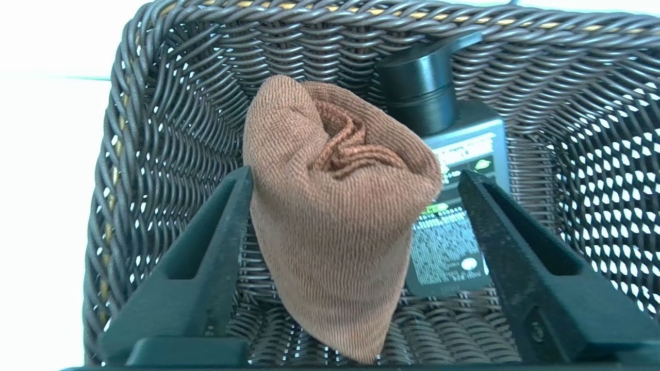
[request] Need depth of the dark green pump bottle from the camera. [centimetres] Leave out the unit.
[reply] 15.4
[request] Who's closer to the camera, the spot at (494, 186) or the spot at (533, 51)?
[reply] spot at (494, 186)
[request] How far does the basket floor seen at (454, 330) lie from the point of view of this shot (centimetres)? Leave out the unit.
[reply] 20.3
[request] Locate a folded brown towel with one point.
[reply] (335, 216)
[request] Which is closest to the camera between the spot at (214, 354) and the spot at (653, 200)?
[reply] spot at (214, 354)
